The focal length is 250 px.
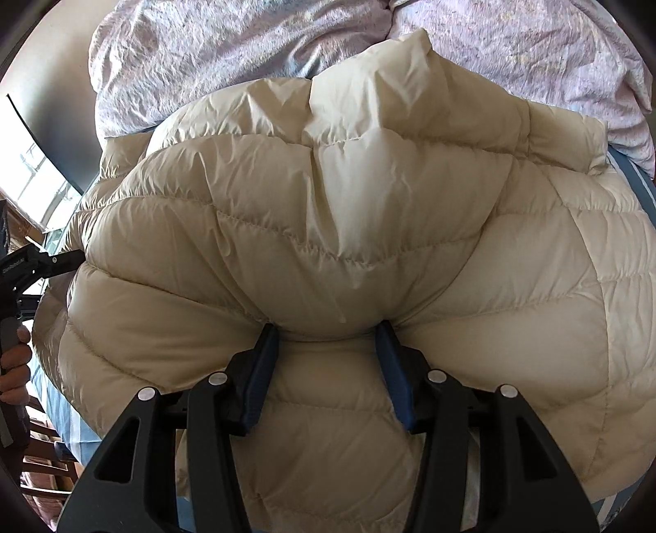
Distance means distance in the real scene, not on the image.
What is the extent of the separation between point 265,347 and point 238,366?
1.5 centimetres

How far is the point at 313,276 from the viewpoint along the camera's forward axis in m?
0.096

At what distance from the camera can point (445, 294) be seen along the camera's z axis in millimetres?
102

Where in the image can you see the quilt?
(228, 45)

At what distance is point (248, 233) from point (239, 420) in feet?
0.219

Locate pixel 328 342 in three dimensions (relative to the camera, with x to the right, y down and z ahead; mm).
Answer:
(1, 35, 114)

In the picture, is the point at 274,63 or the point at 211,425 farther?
the point at 274,63

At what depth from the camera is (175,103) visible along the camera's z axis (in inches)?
11.64

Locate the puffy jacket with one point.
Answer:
[328, 213]

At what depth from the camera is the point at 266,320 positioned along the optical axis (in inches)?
4.27

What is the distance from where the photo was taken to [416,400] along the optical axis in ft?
0.223

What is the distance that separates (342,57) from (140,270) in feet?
1.092

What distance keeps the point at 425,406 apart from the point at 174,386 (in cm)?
9.0

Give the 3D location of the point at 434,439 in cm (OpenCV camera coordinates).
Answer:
(2.7, 4.3, 4.9)

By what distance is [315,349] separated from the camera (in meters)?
0.112

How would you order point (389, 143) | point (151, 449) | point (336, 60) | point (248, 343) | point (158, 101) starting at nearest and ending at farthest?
point (151, 449) < point (389, 143) < point (248, 343) < point (336, 60) < point (158, 101)

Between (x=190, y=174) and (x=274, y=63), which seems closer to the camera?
(x=190, y=174)

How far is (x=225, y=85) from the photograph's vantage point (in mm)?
277

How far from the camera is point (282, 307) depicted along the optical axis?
10.2 cm
